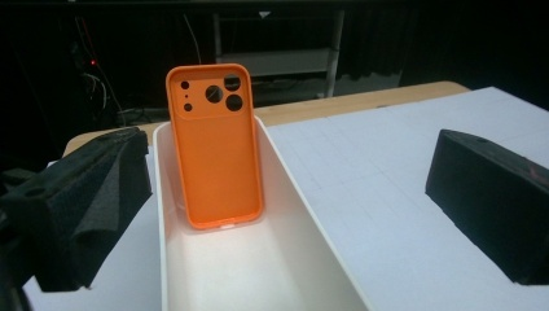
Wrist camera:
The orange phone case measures 7.6 centimetres across.
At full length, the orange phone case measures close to 15.8 centimetres.
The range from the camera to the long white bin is 18.3 centimetres.
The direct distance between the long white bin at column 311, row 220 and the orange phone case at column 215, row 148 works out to 13.2 centimetres.
